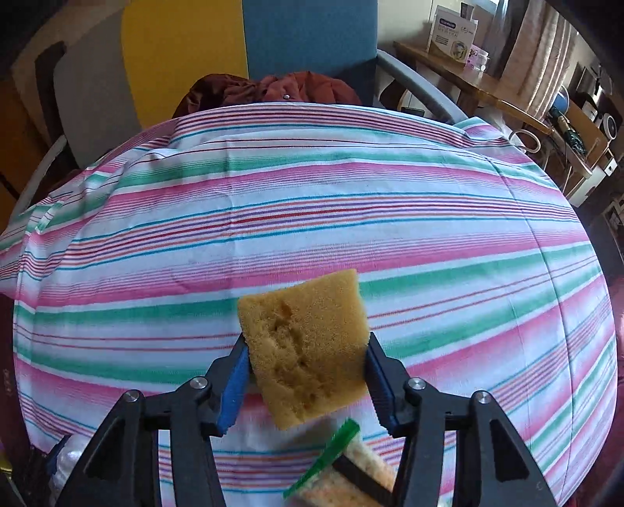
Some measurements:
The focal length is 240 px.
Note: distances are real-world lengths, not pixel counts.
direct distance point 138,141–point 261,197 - 23.0 cm.
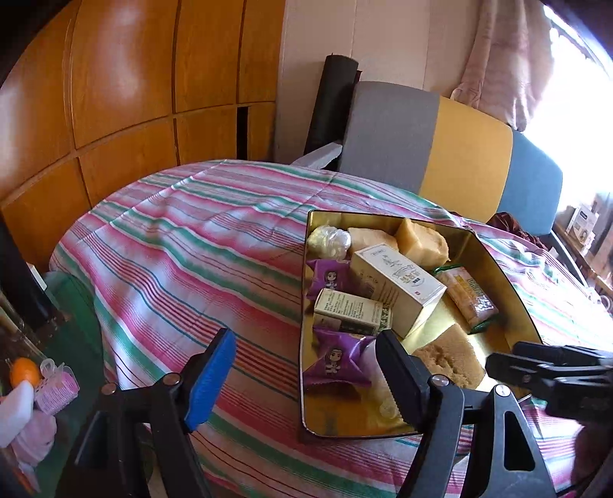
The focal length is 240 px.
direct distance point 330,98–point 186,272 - 106.0 cm.
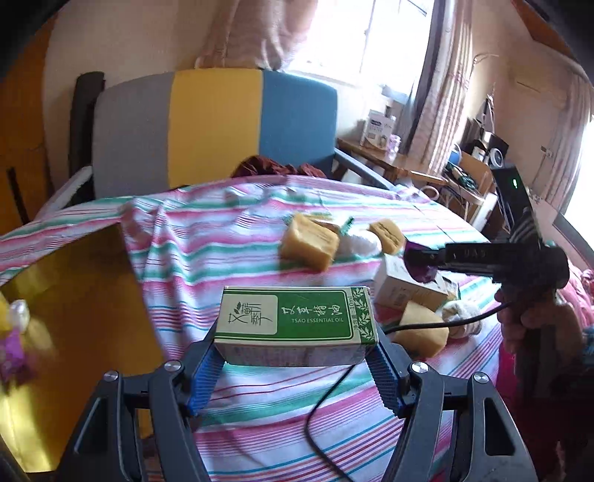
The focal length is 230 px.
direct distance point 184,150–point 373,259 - 82.3 cm.
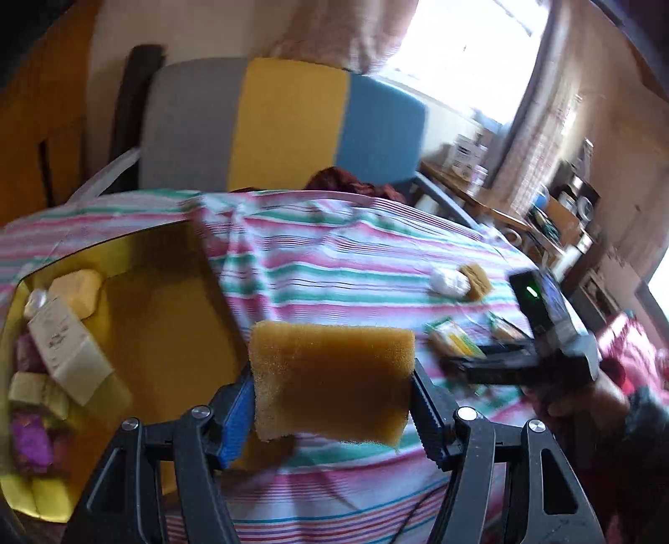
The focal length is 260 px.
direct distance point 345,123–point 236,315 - 86.8 cm.
